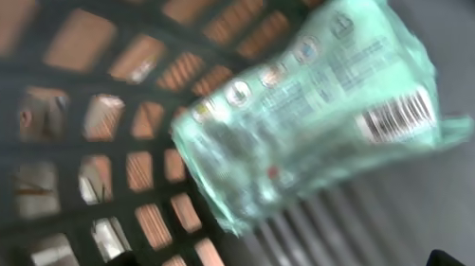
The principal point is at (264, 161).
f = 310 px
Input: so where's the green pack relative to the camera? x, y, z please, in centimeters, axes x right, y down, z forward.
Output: (2.6, -2.1, 13.3)
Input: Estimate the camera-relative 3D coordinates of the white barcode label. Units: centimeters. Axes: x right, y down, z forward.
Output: (5.5, -1.8, 12.3)
